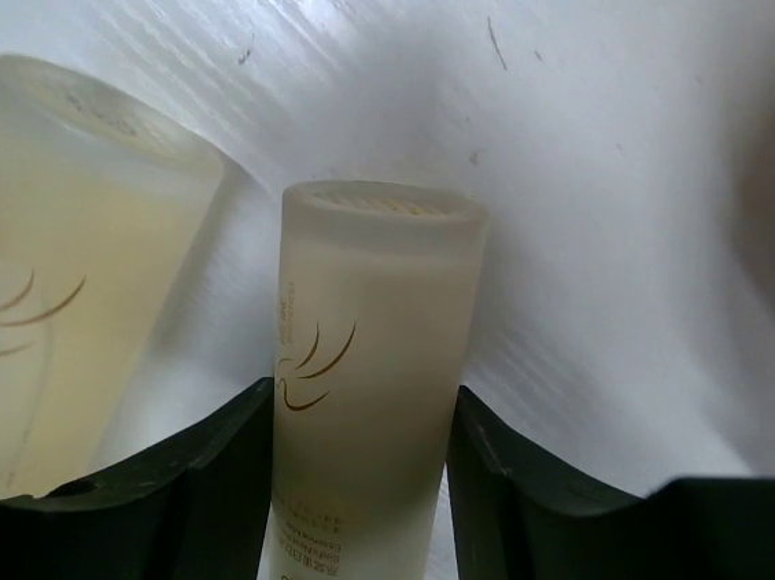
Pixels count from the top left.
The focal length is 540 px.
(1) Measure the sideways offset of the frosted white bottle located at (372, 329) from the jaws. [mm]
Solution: I'd say 4 mm to the right.
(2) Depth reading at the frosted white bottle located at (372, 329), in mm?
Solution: It's roughly 107 mm from the lens.
